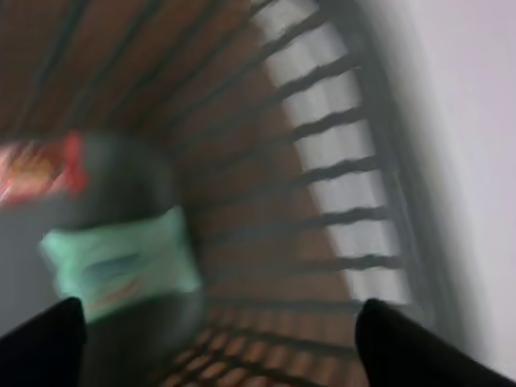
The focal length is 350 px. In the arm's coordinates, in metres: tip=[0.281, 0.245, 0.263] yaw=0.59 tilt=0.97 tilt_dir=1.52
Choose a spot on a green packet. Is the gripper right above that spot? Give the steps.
Green packet: pixel (122, 263)
Going straight down, the gripper lands at: (13, 296)
Gap right in the image ~ 0.089 m
Gap up in the image ~ 0.030 m
Image right, in the arm's axes = (cos(yaw), sin(yaw)) = (cos(0.59), sin(0.59)) = (0.831, 0.556)
Image up, in the arm's axes = (-sin(yaw), cos(yaw)) = (-0.556, 0.831)
Move = gap right * image right + gap up * image up = 0.089 * (0.831, 0.556) + 0.030 * (-0.556, 0.831) = (0.057, 0.074) m
Target = tip + move = (0.281, 0.245) + (0.057, 0.074) = (0.338, 0.319) m
Distance to move = sqrt(0.057**2 + 0.074**2) = 0.093 m
Lined up (within 0.02 m)? 0.093 >= 0.02, so no
